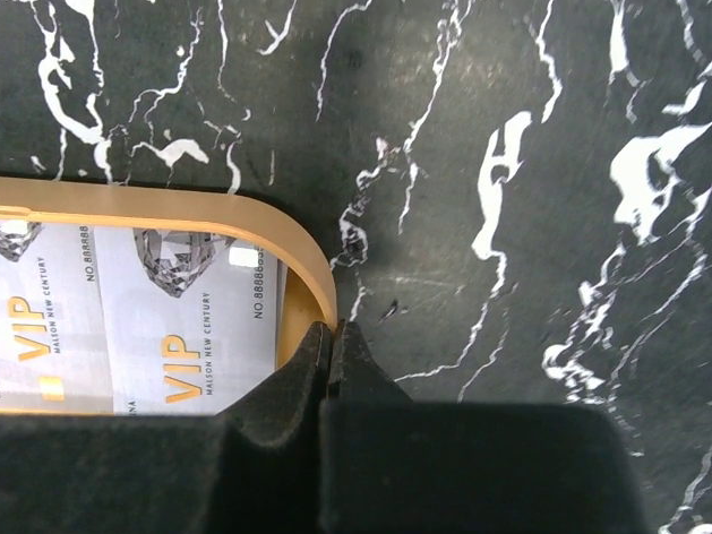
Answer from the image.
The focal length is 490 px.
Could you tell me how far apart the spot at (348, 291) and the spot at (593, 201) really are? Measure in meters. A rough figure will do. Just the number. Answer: 0.09
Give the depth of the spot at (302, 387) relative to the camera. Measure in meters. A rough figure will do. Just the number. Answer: 0.09
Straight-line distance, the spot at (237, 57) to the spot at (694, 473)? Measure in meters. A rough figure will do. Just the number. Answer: 0.26
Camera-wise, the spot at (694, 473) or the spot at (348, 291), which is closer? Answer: spot at (348, 291)
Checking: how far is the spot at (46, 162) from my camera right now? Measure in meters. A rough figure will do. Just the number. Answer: 0.16
